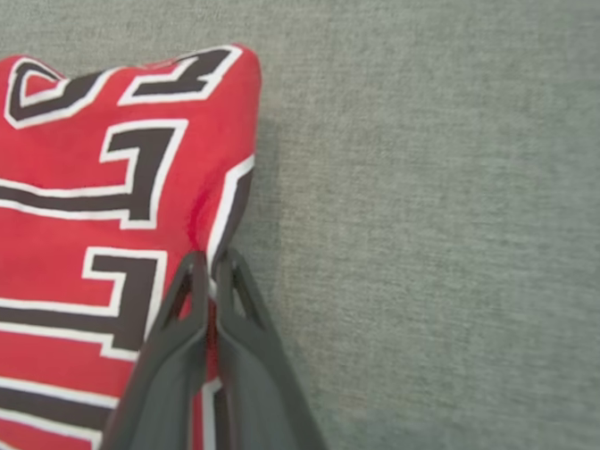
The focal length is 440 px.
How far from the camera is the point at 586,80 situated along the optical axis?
146 mm

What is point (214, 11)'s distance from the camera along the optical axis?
164mm

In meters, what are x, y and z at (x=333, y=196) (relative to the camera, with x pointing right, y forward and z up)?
(0.009, 0.138, 0.008)

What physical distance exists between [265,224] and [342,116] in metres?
0.04

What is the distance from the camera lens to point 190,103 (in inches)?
4.09

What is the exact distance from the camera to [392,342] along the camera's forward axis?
0.13 metres

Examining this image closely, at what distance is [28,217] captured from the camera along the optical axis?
10.5 centimetres

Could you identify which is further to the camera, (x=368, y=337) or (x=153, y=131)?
(x=368, y=337)

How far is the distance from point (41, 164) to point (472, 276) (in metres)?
0.12

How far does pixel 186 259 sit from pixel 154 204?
1.8cm

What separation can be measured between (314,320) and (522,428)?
55 millimetres

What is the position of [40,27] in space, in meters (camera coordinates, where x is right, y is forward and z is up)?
(-0.110, 0.170, 0.086)

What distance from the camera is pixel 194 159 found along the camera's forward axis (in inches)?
4.00

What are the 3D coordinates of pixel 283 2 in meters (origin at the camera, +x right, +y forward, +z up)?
(-0.006, 0.163, 0.081)

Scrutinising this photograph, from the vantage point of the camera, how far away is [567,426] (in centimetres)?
12.0

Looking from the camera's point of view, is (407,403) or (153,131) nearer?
(153,131)

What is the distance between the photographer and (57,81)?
0.371 feet

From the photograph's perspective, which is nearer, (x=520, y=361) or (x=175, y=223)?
(x=175, y=223)

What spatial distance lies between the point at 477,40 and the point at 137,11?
4.83 inches

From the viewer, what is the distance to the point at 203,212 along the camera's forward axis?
102 mm

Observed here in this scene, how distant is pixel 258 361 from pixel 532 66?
127 millimetres
